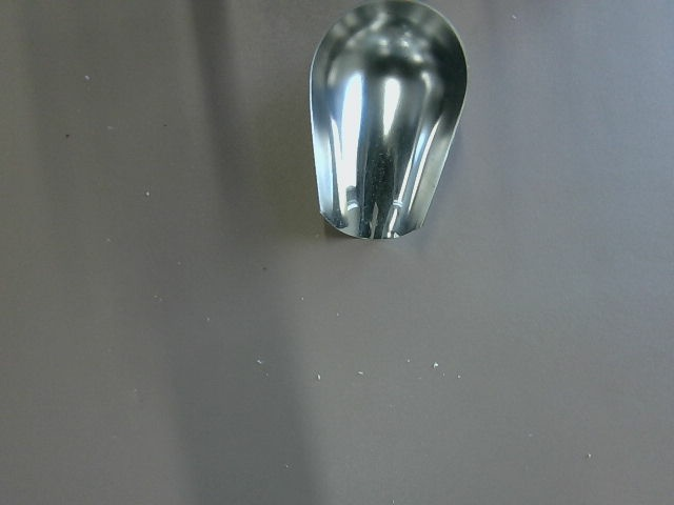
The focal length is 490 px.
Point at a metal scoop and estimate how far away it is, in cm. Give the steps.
Pixel: (390, 71)
Opposite edges: (312, 119), (458, 119)
Span in pixels = 458 - 312 = 146 px
Actual span ≈ 9.2 cm
Depth = focal length * actual span / span in pixels = 490 * 9.2 / 146 = 30.9 cm
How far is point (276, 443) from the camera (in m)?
0.339
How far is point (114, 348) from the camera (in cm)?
34.2
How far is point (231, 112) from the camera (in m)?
0.340
